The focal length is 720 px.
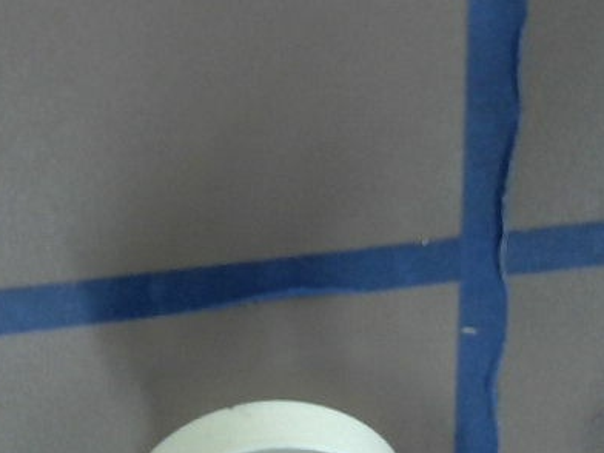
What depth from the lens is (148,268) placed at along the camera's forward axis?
13.5cm

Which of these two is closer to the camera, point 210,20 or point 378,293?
point 210,20

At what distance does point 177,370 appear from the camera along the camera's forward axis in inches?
5.73

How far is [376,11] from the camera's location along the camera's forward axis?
12.0 centimetres

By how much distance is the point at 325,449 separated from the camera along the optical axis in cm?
14.1

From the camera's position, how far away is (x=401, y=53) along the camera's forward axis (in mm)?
124

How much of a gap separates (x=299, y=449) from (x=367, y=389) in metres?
0.022

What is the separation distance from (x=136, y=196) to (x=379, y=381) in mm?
65

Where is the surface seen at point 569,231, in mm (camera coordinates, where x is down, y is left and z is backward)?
(1, -53, -143)

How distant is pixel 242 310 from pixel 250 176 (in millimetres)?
28

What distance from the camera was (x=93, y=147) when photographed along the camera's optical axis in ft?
0.406

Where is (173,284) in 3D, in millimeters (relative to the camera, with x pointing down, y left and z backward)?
(11, 25, -137)

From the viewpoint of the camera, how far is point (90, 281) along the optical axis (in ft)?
0.443

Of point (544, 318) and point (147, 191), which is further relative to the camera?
point (544, 318)

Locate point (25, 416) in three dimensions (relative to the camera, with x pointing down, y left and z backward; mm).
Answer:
(39, 57, -146)

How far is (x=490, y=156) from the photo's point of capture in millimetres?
134

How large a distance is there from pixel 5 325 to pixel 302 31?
79 millimetres

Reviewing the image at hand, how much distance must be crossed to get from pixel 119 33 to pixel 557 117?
79 mm

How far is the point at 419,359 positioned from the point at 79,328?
70 millimetres

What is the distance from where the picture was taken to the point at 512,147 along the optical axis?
0.440 ft
